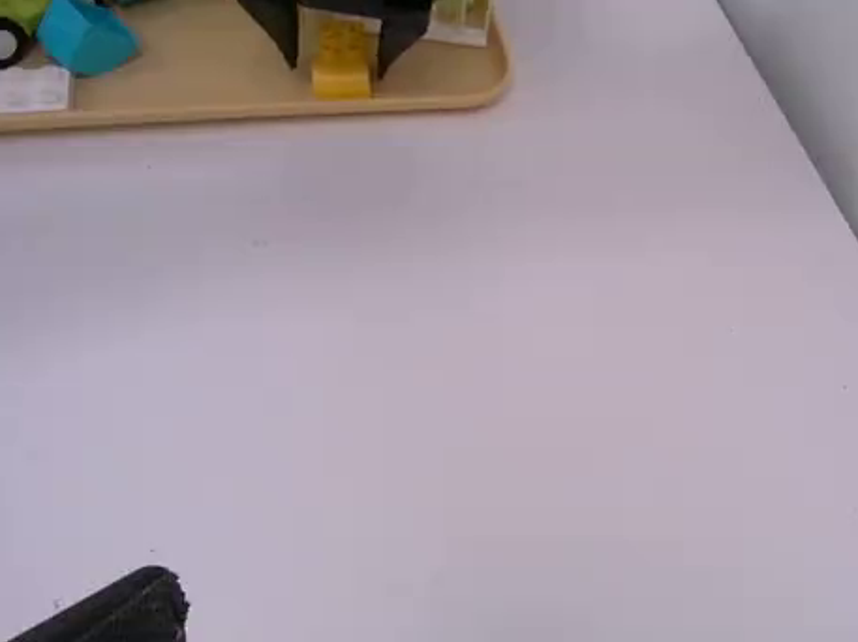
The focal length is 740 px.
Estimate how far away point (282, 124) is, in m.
0.418
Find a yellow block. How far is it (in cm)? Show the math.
Location: (342, 59)
Opposite edges: (314, 59), (367, 59)
Apparent size = 367 - 314 = 53 px
Real size ≈ 3.0 cm
Distance from the camera = focal length · real size / apparent size = 740 · 3.0 / 53 = 41.9 cm
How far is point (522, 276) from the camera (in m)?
0.395
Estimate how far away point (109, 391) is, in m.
0.326
